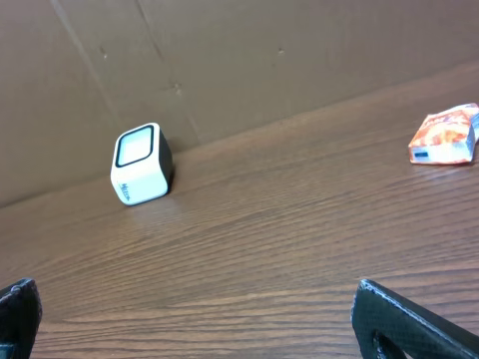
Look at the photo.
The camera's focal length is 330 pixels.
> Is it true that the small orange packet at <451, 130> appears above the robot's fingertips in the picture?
yes
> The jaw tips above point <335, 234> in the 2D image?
no
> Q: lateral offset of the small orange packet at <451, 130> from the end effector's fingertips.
right by 25.9 centimeters
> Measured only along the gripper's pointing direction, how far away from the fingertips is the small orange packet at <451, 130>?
around 24.6 centimeters
